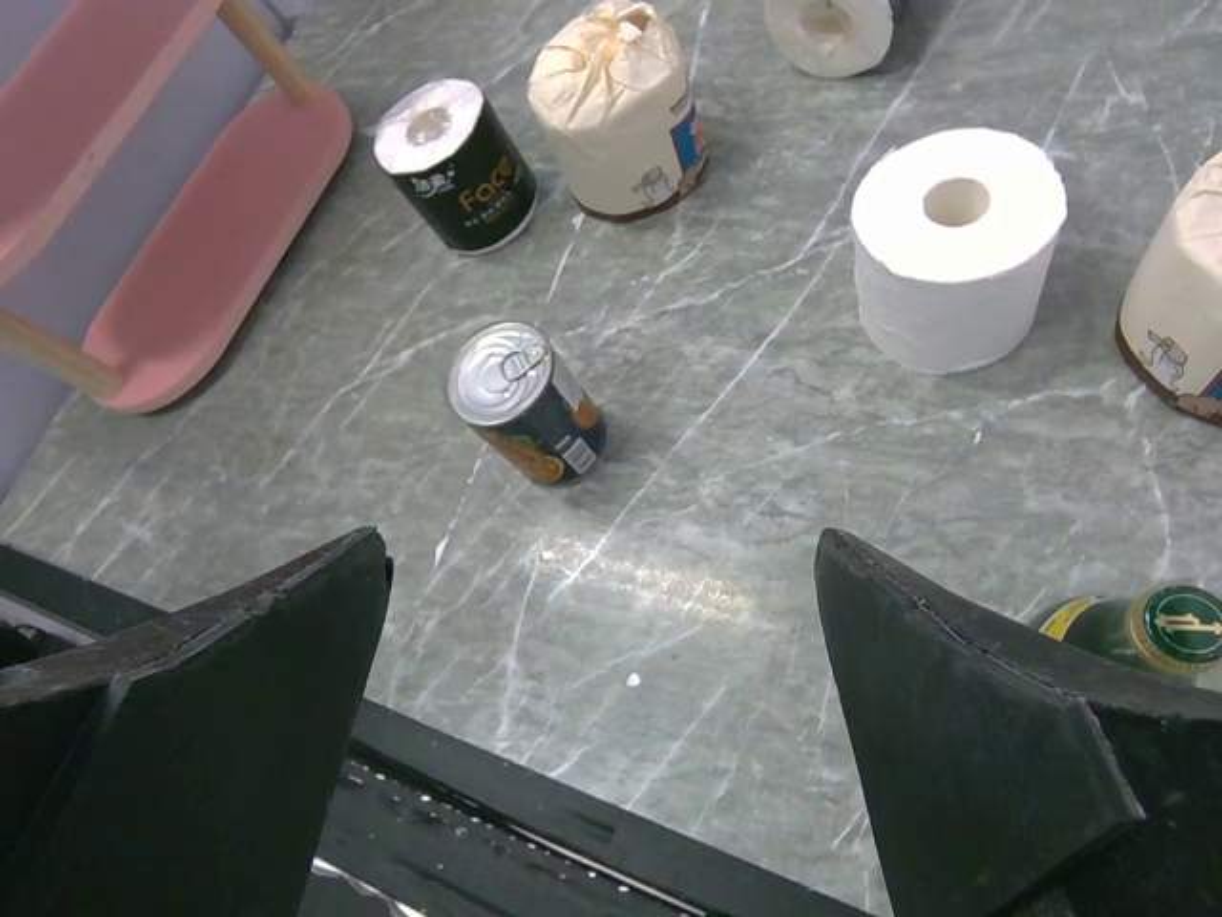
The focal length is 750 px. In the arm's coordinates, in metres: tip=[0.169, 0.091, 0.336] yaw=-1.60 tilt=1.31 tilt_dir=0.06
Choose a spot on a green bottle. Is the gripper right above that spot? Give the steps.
Green bottle: at (1165, 631)
Going straight down, the gripper lands at: (801, 708)
Offset right in the image ≈ 0.139 m
Offset up in the image ≈ 0.002 m
Image right, in the arm's axes = (cos(yaw), sin(yaw)) = (cos(-1.60), sin(-1.60)) = (-0.029, -1.000)
Image up, in the arm's axes = (-sin(yaw), cos(yaw)) = (1.000, -0.029)
Move = offset right * image right + offset up * image up = 0.139 * (-0.029, -1.000) + 0.002 * (1.000, -0.029) = (-0.002, -0.139) m
New position = tip + move = (0.169, 0.091) + (-0.002, -0.139) = (0.167, -0.048) m
Length of the move = sqrt((-0.002)^2 + (-0.139)^2) = 0.139 m
Lined up (within 0.02 m)? 0.139 >= 0.02, so no
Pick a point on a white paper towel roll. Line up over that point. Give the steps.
White paper towel roll: at (957, 211)
Going straight down, the gripper lands at: (801, 708)
Offset right in the image ≈ 0.125 m
Offset up in the image ≈ 0.267 m
Image right, in the arm's axes = (cos(yaw), sin(yaw)) = (cos(-1.60), sin(-1.60)) = (-0.029, -1.000)
Image up, in the arm's axes = (-sin(yaw), cos(yaw)) = (1.000, -0.029)
Move = offset right * image right + offset up * image up = 0.125 * (-0.029, -1.000) + 0.267 * (1.000, -0.029) = (0.263, -0.133) m
New position = tip + move = (0.169, 0.091) + (0.263, -0.133) = (0.432, -0.042) m
Length of the move = sqrt(0.263^2 + (-0.133)^2) = 0.295 m
Lined up before the move (within 0.02 m)? 0.295 >= 0.02, so no
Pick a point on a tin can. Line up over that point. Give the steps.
Tin can: at (516, 392)
Going straight down, the gripper lands at: (801, 708)
Offset right in the image ≈ -0.142 m
Offset up in the image ≈ 0.177 m
Image right, in the arm's axes = (cos(yaw), sin(yaw)) = (cos(-1.60), sin(-1.60)) = (-0.029, -1.000)
Image up, in the arm's axes = (-sin(yaw), cos(yaw)) = (1.000, -0.029)
Move = offset right * image right + offset up * image up = -0.142 * (-0.029, -1.000) + 0.177 * (1.000, -0.029) = (0.181, 0.137) m
New position = tip + move = (0.169, 0.091) + (0.181, 0.137) = (0.350, 0.228) m
Length of the move = sqrt(0.181^2 + 0.137^2) = 0.227 m
Lined up before the move (within 0.02 m)? 0.227 >= 0.02, so no
